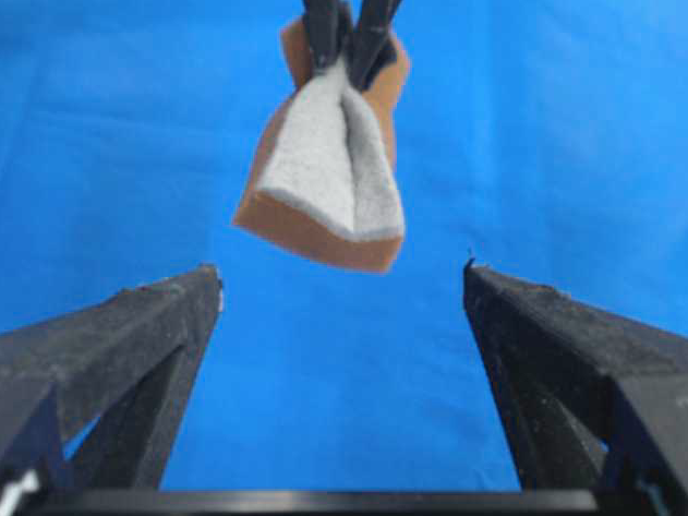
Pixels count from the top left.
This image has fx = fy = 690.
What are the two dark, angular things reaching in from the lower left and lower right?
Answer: They look like the fingers of my gripper.
Say the depth of the point at column 453, row 343.
Answer: 13.3 inches
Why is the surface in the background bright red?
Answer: It isn't red; the background surface is blue.
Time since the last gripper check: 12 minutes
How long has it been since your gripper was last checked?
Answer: 12 minutes
From where the camera stands, is the sponge near column 324, row 162 or the point at column 37, row 454 closer?
Answer: the point at column 37, row 454
From the camera's point of view, is the point at column 159, row 393 more than 3.4 inches away?
Answer: yes
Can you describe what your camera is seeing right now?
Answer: I see an orange-brown and pale grey, sponge-like piece pinched by dark tips above a blue, sheet-like surface, with the two dark fingers of my gripper in the foreground.
please estimate depth for the point at column 572, row 442
Answer: 5.0 inches
